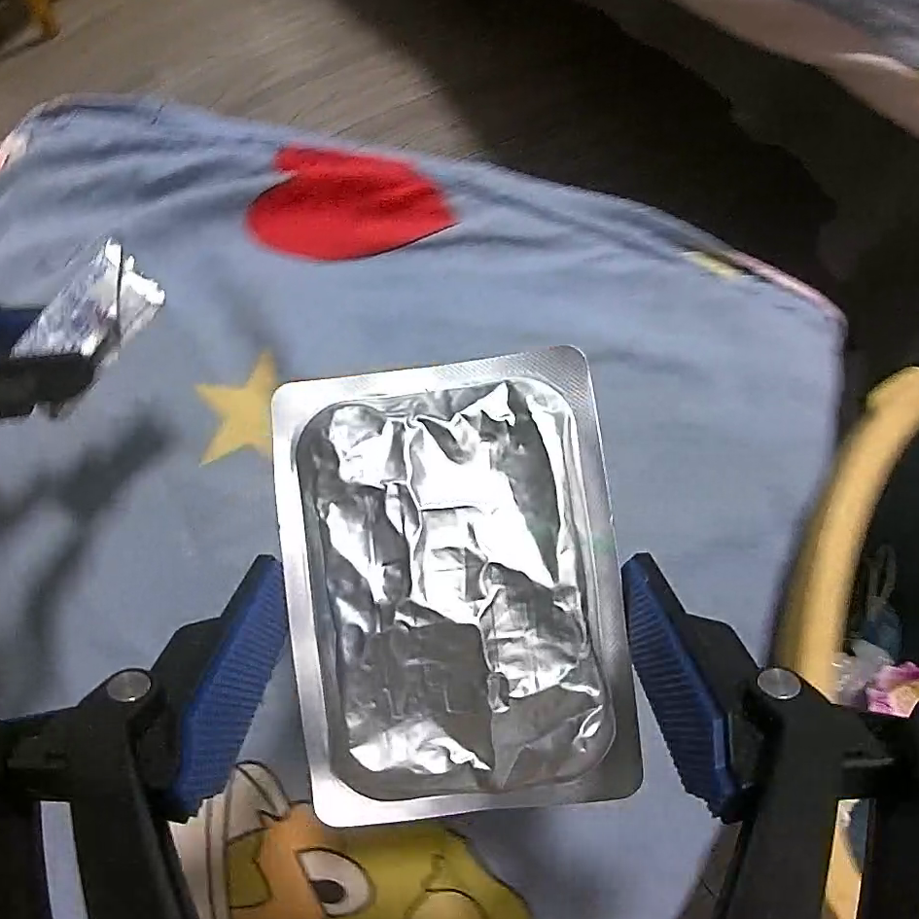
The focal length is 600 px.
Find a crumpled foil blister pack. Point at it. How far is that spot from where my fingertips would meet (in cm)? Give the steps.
Where the fingertips would meet: pixel (459, 586), depth ≈ 12.9 cm
Crumpled foil blister pack: pixel (458, 592), depth ≈ 10.7 cm
Forward = object depth - fingertip depth = 10.7 - 12.9 = -2.2 cm
Right of the fingertips ≈ 0.0 cm
Down from the fingertips ≈ -0.5 cm
Total distance = √(forward² + right² + down²) = √((-2.2)² + 0.0² + (-0.5)²) = 2.3 cm
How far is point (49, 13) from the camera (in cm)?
75.4
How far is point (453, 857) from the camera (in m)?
0.154
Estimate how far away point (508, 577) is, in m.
0.109
